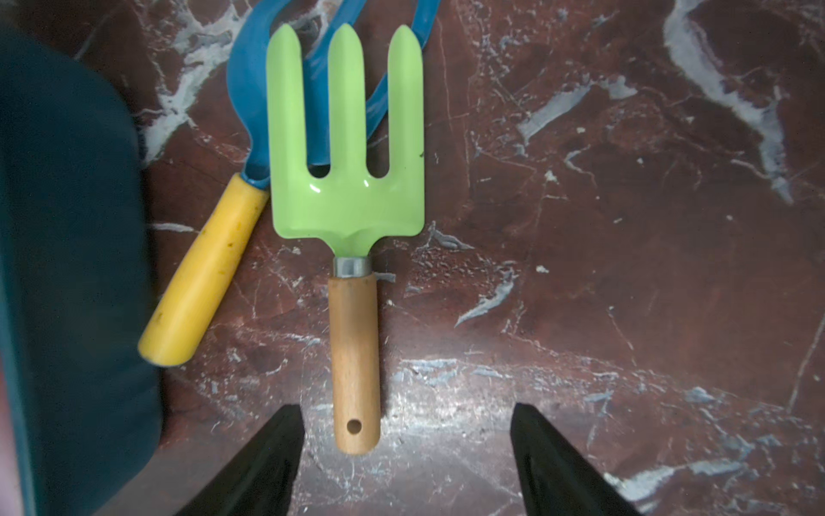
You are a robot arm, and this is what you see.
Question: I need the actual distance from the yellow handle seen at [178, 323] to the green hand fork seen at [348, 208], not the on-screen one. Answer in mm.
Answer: 101

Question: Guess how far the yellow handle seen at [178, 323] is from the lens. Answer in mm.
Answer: 145

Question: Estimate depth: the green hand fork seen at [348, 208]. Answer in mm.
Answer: 137

